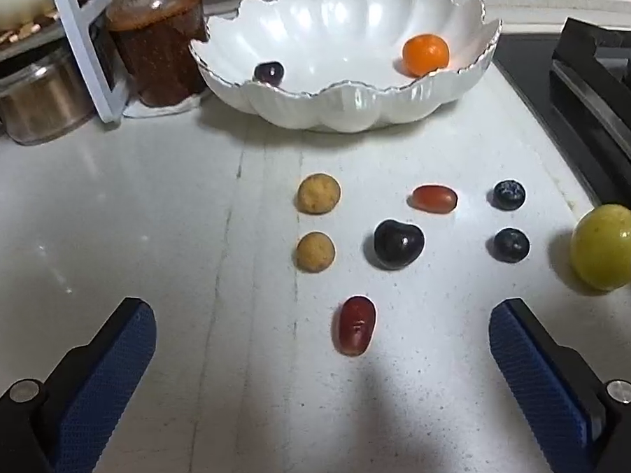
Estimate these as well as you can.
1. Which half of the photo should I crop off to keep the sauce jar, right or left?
Right
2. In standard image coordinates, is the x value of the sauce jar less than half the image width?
Yes
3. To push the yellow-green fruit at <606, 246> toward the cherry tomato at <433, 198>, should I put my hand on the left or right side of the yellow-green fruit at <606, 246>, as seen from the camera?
Right
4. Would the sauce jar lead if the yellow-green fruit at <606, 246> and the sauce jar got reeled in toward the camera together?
No
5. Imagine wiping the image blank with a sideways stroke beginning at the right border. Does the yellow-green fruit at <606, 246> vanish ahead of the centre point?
Yes
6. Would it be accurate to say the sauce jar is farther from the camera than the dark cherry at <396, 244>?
Yes
